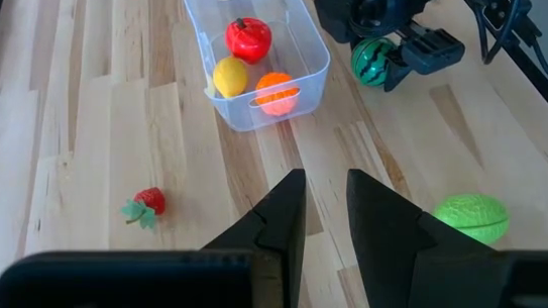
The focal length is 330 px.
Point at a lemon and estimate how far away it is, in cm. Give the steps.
Position in the image: (230, 77)
Edges: (213, 71), (247, 83)
Span in the image = sqrt((247 - 213)**2 + (83 - 71)**2) = 36 px
True span ~ 4.2 cm
Depth = focal length * true span / span in the image = 330 * 4.2 / 36 = 38.5 cm
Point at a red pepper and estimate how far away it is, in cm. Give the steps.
Position in the image: (250, 37)
Edges: (226, 27), (269, 49)
Span in the image = sqrt((269 - 226)**2 + (49 - 27)**2) = 48 px
True span ~ 6.2 cm
Depth = focal length * true span / span in the image = 330 * 6.2 / 48 = 42.6 cm
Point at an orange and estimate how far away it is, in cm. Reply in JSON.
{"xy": [277, 91], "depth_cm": 34.2}
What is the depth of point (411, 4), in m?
0.32
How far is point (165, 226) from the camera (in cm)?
35.0
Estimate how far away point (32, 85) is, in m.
0.46
